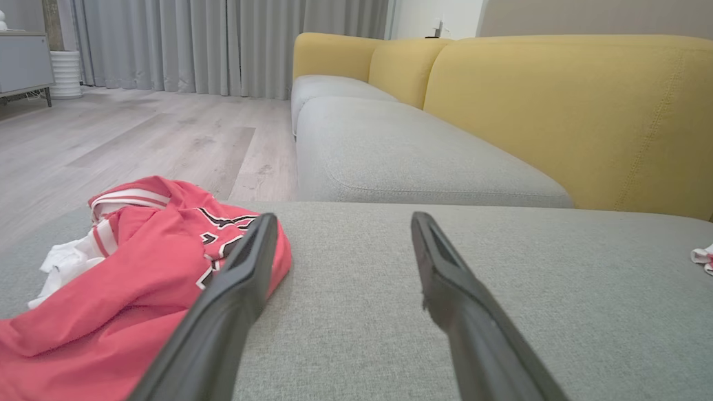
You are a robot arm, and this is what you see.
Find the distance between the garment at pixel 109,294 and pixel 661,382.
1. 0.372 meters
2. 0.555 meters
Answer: 1
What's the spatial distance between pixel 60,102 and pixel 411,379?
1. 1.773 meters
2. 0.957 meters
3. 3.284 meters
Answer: 3
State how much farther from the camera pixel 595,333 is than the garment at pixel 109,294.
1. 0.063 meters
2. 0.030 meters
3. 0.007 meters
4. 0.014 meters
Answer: 1
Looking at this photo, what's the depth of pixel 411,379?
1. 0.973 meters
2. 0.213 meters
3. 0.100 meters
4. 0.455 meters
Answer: 2
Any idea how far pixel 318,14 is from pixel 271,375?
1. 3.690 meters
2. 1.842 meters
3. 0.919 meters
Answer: 1
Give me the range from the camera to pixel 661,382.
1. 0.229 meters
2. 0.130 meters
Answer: 1
